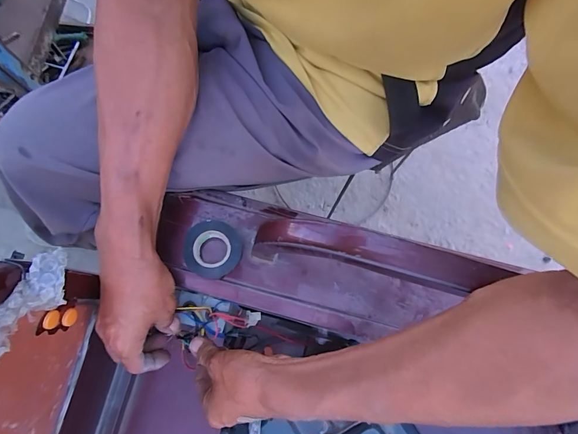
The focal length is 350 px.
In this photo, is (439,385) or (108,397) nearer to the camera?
(439,385)

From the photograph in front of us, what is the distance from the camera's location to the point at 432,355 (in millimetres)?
238

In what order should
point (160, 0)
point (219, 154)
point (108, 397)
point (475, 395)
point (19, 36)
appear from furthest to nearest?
point (19, 36) > point (108, 397) > point (219, 154) > point (160, 0) > point (475, 395)

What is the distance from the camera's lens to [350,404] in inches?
10.08

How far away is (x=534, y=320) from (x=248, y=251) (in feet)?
0.81

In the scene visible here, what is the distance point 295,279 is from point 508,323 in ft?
0.65

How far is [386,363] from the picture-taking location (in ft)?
0.84

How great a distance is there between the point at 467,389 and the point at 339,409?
0.09 metres

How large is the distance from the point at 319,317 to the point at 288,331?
188mm

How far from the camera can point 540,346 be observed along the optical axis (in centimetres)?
20.9

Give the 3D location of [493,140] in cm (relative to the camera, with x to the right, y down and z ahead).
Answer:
(55.4, -20.7, 102.4)

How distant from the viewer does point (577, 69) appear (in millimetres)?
180

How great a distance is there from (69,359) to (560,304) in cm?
38.2

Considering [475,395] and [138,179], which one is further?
[138,179]

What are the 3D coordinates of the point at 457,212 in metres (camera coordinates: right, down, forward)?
(0.450, -0.011, 0.994)

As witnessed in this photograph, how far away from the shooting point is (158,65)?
0.984 feet

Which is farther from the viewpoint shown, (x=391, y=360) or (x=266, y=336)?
(x=266, y=336)

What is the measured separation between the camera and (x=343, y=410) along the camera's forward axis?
25.9cm

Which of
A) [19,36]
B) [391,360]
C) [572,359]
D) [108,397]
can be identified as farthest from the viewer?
[19,36]

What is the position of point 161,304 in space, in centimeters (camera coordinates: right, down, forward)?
(-12.4, 8.5, 32.5)

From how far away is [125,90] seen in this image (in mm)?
290

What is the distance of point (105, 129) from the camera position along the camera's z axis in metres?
0.30

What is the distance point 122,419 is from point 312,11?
568 mm
